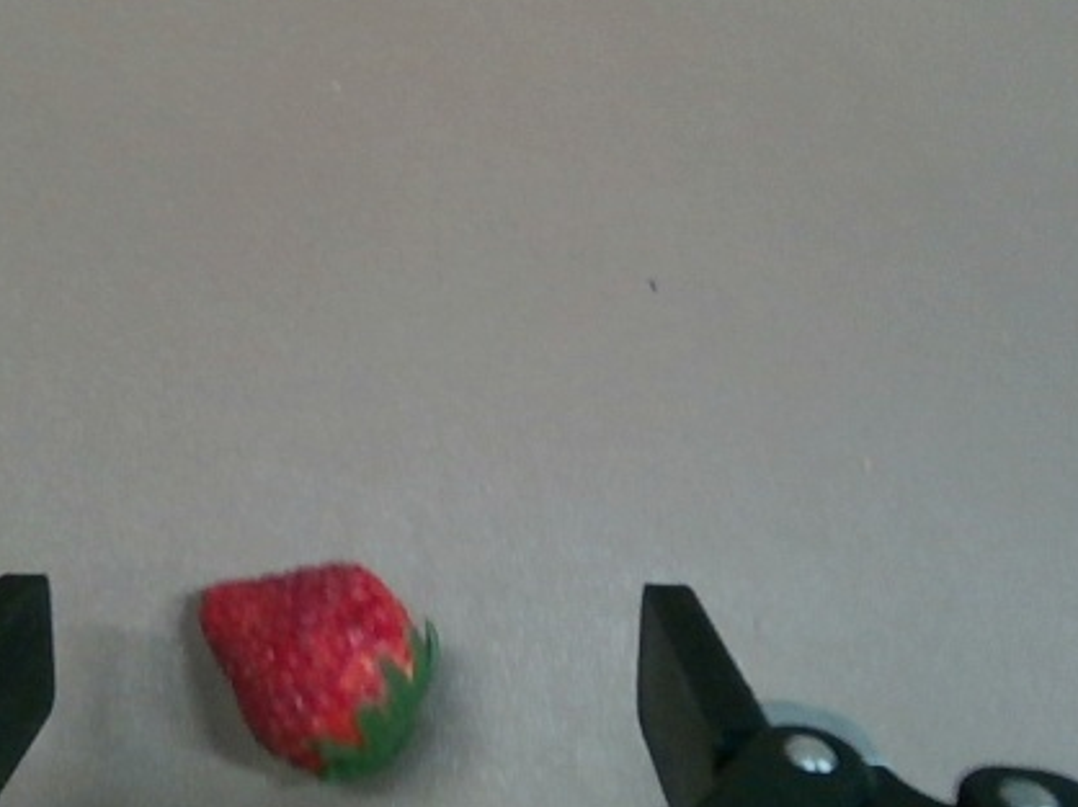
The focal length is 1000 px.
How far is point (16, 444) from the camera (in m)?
0.169
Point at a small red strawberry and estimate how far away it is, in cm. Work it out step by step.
Location: (326, 661)
Edges: (306, 567), (345, 778)
Apparent span = √((345 - 306)² + (778 - 567)²) = 215 px
True span ≈ 3.1 cm
Distance from the camera = focal length · true span / apparent span = 1000 · 3.1 / 215 = 14.4 cm
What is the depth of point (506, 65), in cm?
24.0
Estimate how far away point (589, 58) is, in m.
0.250
